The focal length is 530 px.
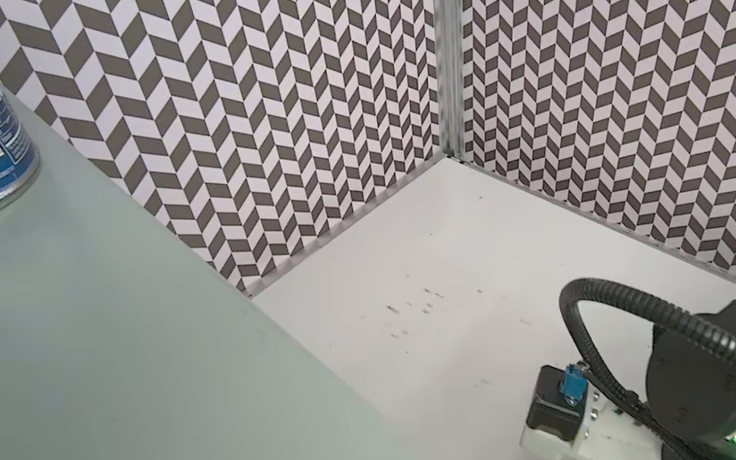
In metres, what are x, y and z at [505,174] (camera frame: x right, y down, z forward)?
(0.263, -0.093, 0.949)

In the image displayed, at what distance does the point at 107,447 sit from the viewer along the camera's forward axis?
0.595ft

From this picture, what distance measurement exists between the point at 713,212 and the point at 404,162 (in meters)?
0.505

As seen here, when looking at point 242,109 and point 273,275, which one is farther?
point 273,275

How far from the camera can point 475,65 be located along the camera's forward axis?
2.878 ft

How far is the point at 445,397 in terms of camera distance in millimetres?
579

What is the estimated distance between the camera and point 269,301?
0.732 m

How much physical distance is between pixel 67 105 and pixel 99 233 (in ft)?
1.149

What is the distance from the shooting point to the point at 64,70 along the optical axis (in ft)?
1.794

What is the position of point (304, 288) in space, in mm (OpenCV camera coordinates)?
(-74, 77, 740)

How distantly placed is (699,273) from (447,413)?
0.402 metres

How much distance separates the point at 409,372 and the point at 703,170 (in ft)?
1.601

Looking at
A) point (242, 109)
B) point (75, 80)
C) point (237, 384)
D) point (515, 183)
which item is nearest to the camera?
point (237, 384)

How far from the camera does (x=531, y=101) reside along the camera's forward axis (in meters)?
0.831

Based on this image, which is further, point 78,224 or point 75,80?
point 75,80

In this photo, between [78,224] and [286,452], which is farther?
[78,224]

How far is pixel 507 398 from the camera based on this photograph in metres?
0.565

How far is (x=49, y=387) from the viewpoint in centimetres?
20.4

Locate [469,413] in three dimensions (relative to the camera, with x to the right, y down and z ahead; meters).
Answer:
(0.114, 0.188, 0.558)

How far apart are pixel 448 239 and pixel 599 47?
33.7 cm

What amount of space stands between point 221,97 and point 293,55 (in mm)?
109

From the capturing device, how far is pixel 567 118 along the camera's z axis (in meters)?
0.796

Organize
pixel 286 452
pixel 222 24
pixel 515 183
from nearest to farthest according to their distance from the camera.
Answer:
pixel 286 452, pixel 222 24, pixel 515 183
